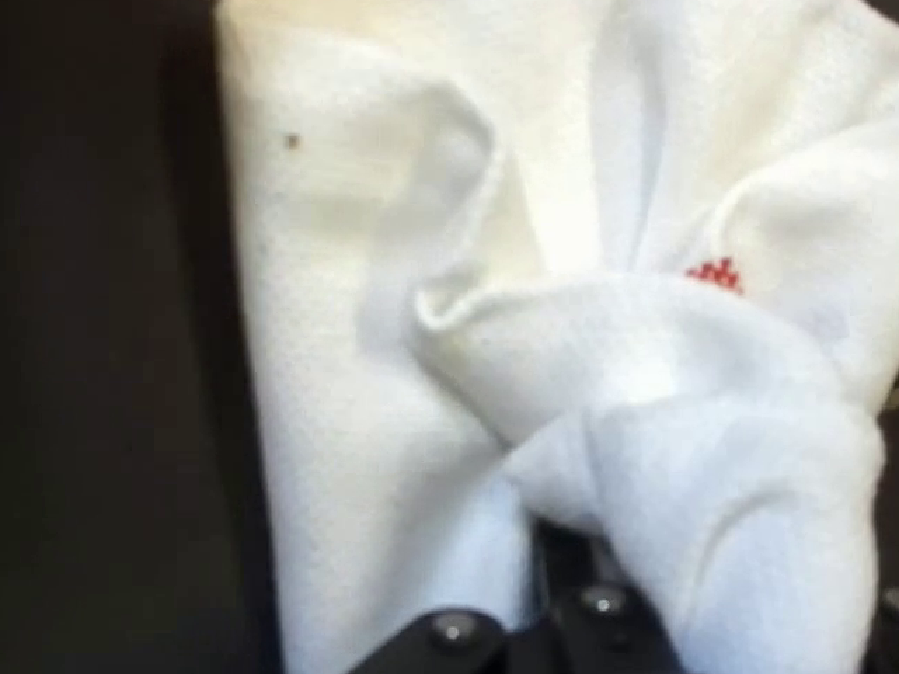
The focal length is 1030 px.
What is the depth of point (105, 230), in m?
0.140
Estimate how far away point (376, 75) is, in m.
0.135
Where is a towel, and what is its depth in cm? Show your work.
Pixel: (599, 142)
Edges: (240, 273), (891, 384)
Apparent size = √((891 − 240)² + (384 − 273)²) = 660 px
Actual size ≈ 9.7 cm
Depth = focal length × actual size / apparent size = 1030 × 9.7 / 660 = 15.1 cm
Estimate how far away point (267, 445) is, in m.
0.151
